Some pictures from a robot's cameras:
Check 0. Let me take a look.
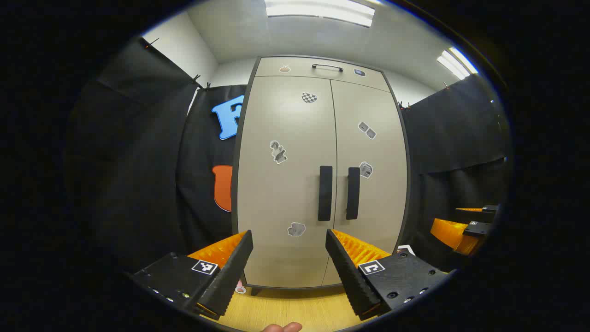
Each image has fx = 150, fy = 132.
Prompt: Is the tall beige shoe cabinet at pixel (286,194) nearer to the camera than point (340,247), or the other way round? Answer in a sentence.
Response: It looks like point (340,247) is nearer.

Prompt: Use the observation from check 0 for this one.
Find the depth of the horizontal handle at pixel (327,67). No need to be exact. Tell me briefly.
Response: 0.39 meters or so.

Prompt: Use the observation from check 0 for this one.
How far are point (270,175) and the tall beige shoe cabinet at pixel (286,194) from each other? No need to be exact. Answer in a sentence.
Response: I get 0.06 meters.

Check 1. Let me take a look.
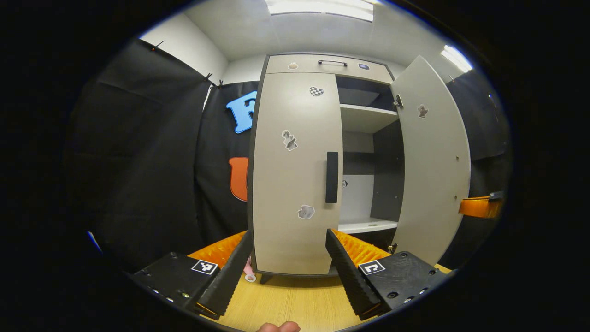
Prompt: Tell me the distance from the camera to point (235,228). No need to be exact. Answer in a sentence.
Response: The camera is 0.85 meters from point (235,228).

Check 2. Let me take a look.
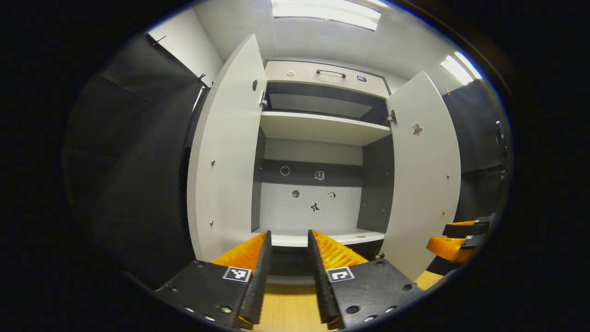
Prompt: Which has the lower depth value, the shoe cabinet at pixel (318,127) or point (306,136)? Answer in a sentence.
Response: The nearer one is the shoe cabinet at pixel (318,127).

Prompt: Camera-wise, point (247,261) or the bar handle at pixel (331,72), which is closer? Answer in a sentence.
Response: The nearer one is point (247,261).

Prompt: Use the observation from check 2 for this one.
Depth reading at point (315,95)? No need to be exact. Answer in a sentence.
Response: It's roughly 0.47 meters from the lens.

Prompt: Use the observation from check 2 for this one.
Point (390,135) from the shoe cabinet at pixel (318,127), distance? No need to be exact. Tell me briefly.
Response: About 0.27 meters, straight-line.

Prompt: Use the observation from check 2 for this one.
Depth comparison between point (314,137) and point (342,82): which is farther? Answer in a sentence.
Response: Point (314,137) is further away.

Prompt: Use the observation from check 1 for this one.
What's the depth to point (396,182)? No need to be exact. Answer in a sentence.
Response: I'd estimate 0.44 meters.

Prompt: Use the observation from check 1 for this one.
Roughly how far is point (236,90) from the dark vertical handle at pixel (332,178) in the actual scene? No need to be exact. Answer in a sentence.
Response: It's about 1.02 meters.

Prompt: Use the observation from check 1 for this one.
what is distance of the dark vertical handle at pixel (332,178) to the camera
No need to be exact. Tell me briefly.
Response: Approximately 0.34 meters.

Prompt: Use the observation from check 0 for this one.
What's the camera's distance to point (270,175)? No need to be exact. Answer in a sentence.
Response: That's 0.35 meters.

